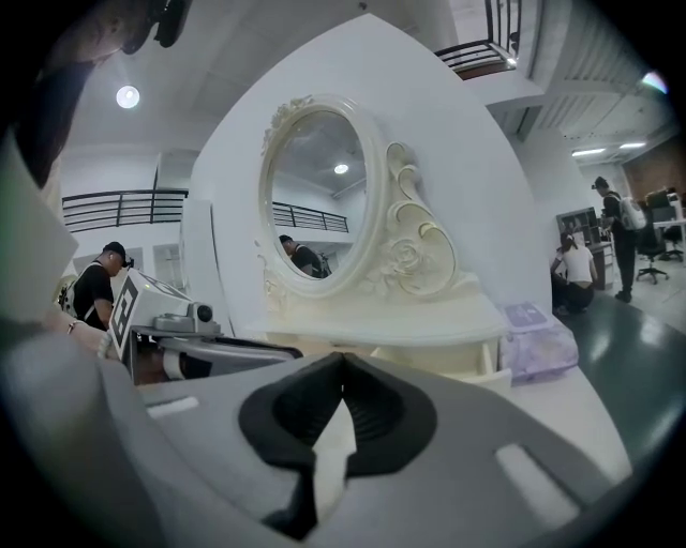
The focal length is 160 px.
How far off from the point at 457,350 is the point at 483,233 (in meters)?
0.22

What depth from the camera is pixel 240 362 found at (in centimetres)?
8.6

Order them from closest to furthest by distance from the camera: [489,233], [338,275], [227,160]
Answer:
1. [489,233]
2. [338,275]
3. [227,160]

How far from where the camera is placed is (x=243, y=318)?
95.5 cm

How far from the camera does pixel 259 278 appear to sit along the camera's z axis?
661 millimetres

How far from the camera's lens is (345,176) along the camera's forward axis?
0.40 metres

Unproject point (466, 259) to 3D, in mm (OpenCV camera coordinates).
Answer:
(226, -28, 255)

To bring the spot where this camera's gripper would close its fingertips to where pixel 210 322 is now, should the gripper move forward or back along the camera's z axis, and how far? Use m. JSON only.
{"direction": "forward", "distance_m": 0.027}

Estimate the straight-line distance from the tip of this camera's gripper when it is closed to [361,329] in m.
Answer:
0.17

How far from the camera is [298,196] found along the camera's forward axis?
0.53m

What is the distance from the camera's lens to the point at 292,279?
52.0 centimetres

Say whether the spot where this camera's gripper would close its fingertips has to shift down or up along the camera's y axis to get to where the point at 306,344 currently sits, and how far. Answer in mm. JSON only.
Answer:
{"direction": "down", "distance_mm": 170}

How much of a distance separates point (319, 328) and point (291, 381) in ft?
0.89

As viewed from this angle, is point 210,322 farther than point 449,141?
No

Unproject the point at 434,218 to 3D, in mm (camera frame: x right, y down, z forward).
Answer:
(165, -102, 263)

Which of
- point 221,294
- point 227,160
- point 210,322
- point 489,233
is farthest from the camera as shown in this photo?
point 221,294

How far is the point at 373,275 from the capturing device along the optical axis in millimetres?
356

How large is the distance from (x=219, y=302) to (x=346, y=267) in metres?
1.33

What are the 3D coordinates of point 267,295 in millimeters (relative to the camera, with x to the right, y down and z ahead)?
(-305, 85, 610)

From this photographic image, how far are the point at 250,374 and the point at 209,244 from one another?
157.2 centimetres

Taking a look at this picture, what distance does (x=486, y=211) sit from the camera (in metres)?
0.23

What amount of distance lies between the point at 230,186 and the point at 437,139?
1128mm

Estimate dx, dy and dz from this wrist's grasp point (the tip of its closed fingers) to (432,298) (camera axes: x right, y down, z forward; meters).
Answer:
(0.176, -0.008, 0.178)

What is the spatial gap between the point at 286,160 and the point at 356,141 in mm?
321

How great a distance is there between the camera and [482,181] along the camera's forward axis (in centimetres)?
22.3

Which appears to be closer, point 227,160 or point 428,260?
point 428,260

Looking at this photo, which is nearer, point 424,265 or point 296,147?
point 424,265
